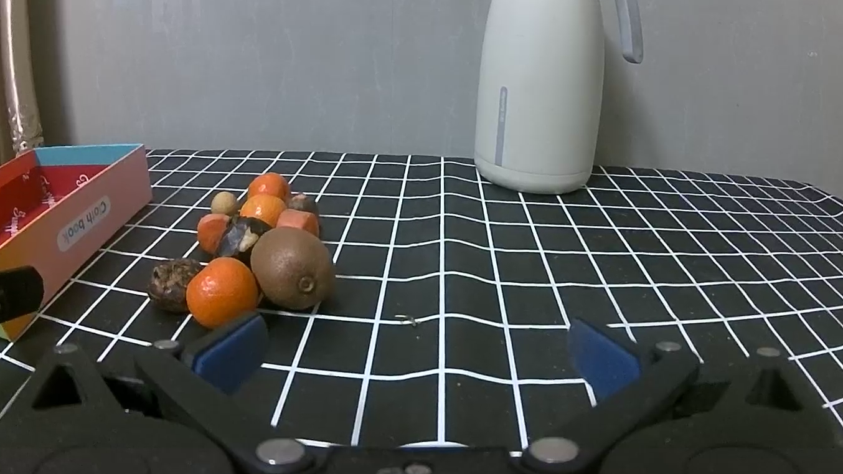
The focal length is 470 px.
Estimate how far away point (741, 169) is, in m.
0.565
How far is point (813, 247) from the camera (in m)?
0.363
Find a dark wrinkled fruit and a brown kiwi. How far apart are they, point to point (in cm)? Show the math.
Dark wrinkled fruit: at (172, 276), depth ~ 25.0 cm
Brown kiwi: at (289, 262), depth ~ 24.3 cm
Offset across the image ~ 8.0 cm
Depth offset = 25.0 - 24.3 = 0.7 cm
Distance = sqrt(offset across the image**2 + depth offset**2) = sqrt(8.0**2 + 0.7**2) = 8.0 cm
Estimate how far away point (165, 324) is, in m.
0.245
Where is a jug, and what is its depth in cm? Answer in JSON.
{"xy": [541, 51], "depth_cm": 39.8}
